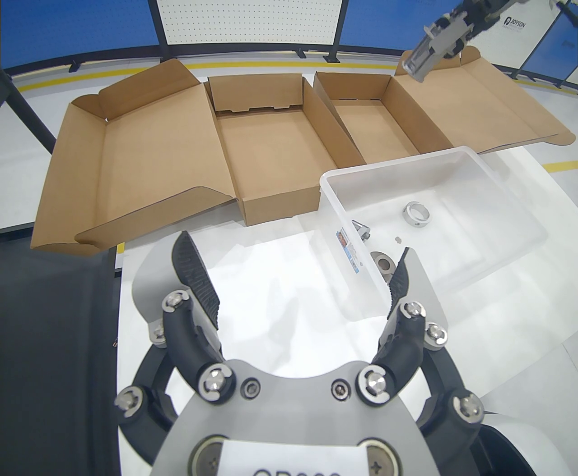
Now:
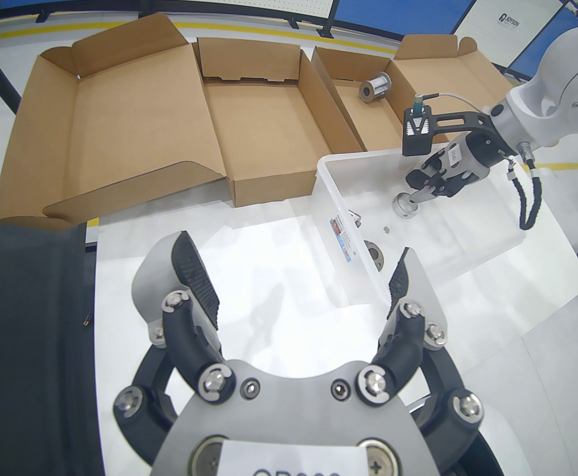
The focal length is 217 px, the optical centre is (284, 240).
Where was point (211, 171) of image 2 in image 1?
[221, 194]
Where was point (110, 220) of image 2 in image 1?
[134, 244]
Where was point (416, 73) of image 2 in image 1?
[418, 86]
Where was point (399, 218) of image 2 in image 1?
[411, 228]
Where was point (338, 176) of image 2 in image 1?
[342, 189]
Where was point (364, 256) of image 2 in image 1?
[369, 265]
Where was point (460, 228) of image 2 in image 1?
[479, 233]
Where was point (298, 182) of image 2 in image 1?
[304, 198]
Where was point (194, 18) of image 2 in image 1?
[209, 59]
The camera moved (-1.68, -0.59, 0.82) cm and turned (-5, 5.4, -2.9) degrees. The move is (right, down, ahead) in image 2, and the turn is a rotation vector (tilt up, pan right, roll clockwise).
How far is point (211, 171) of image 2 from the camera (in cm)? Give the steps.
Same point in image 1: (221, 194)
Lens distortion: small
With the camera's turn undone = (221, 194) rotated by (5, -5.4, 2.9) degrees = (199, 168)
Parallax in x = 199 - 211 = -12 px
Pixels from centre = 199 - 284 = -85 px
Depth = (focal length · move right - pixels from centre · move ahead) / parallax = (217 · (-1.68) - (-85) · 0.82) / (-12) = (-364.56 - (-69.7)) / (-12) = -294.86 / (-12) = 24.6 cm
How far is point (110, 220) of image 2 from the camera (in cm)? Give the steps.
Same point in image 1: (134, 244)
Lens distortion: too large to triangulate
Depth by eye ≈ 28.6 cm
